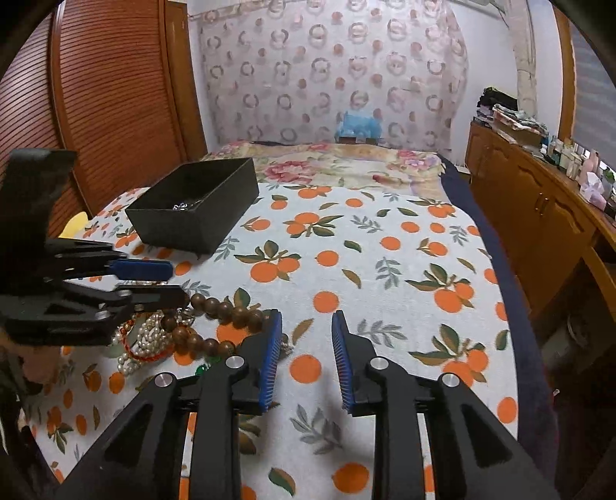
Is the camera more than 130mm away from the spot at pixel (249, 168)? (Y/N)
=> Y
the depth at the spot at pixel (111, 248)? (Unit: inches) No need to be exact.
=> It's roughly 6in from the lens.
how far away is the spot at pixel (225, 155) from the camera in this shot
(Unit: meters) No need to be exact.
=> Roughly 1.26m from the viewpoint.
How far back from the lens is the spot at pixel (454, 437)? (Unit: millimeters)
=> Close to 41mm.
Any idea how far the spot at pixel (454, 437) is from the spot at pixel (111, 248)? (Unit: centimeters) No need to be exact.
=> Around 26cm, point to point.
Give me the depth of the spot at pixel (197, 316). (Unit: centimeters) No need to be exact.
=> It's 18cm away.
